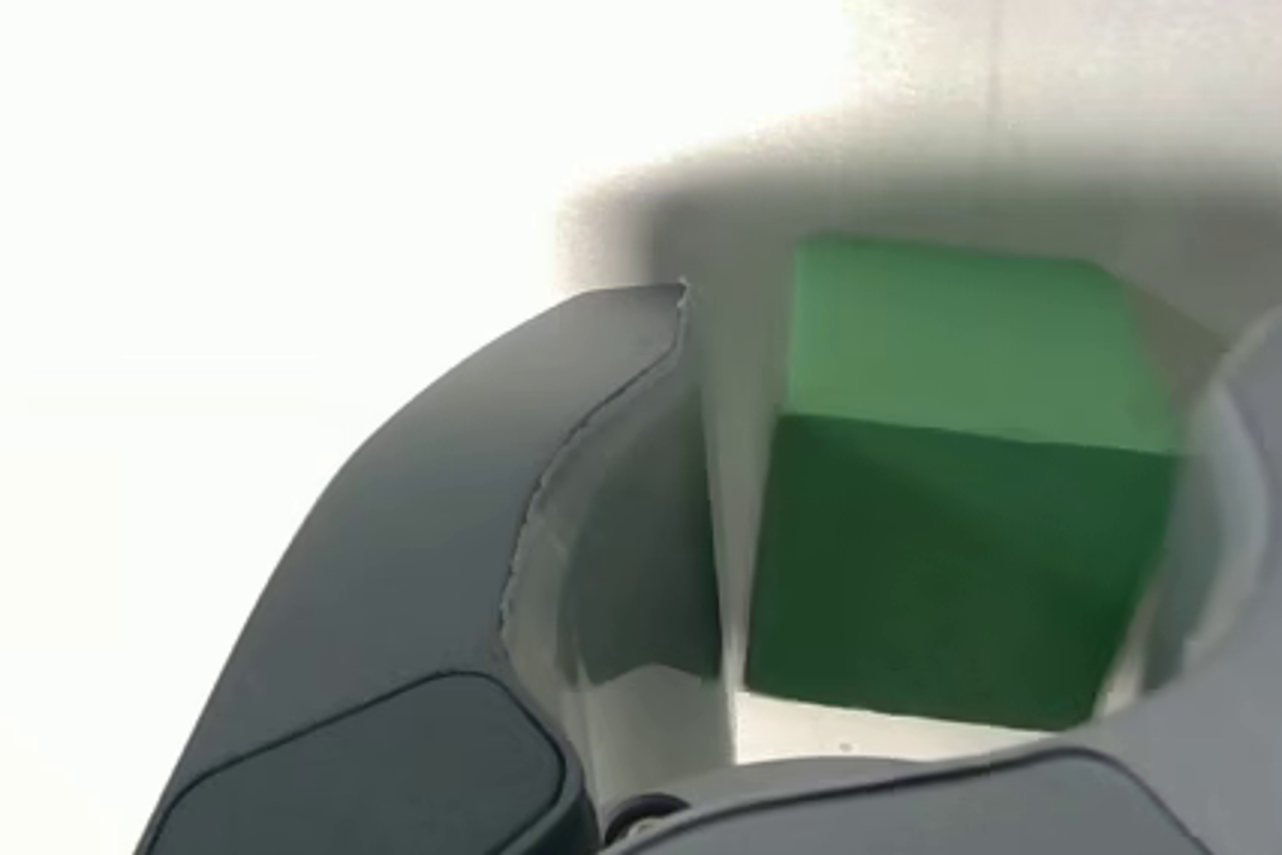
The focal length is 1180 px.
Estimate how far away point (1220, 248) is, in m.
0.137
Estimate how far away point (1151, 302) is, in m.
0.142
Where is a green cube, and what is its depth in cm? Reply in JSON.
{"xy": [973, 462], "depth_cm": 10.5}
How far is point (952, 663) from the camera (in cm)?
11.5
